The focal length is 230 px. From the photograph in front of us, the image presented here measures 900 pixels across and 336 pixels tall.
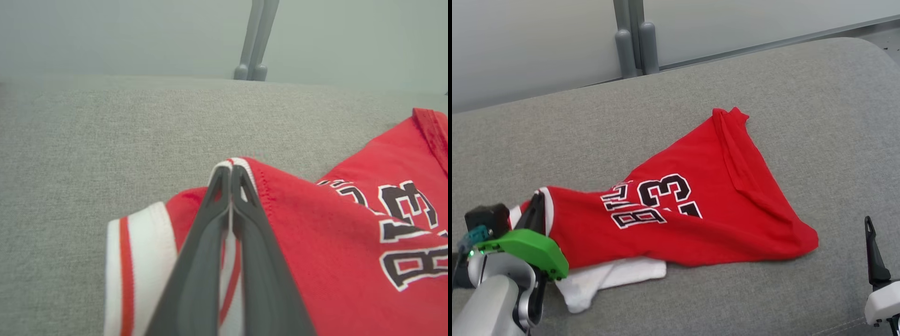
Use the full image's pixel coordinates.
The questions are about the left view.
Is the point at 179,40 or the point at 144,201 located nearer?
the point at 144,201

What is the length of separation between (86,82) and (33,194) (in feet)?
0.522

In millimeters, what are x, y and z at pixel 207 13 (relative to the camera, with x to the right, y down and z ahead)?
(-38, -348, 498)

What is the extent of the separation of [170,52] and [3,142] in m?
0.454

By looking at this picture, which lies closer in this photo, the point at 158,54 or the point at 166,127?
the point at 166,127

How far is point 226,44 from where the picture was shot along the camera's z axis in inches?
22.09

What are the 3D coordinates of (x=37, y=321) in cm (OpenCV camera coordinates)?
(-9.9, 8.1, 11.6)

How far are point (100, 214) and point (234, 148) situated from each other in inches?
4.90

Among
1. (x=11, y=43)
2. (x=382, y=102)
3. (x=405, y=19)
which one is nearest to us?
(x=382, y=102)

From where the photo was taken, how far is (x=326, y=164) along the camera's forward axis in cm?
22.3

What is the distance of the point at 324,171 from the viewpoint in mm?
216

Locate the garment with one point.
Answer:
(369, 242)

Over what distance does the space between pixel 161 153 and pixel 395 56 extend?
0.845 m

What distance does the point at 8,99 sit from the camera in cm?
21.8

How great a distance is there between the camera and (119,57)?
52.7 centimetres

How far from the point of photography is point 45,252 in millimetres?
137

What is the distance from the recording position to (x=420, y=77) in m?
0.781

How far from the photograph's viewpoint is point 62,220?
151mm
